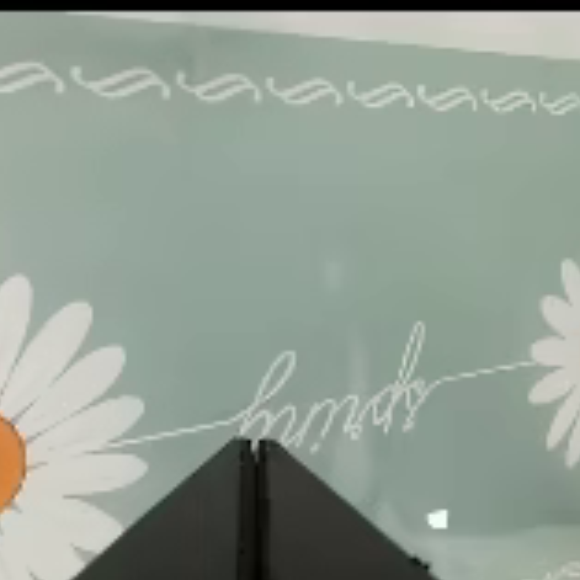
The point at [570, 563] has a depth from the camera of 17in.
As the crow flies, the point at [570, 563] to the point at [101, 319] is 11in.
Between the point at [463, 86] and the point at [400, 504], the distance is 7in.
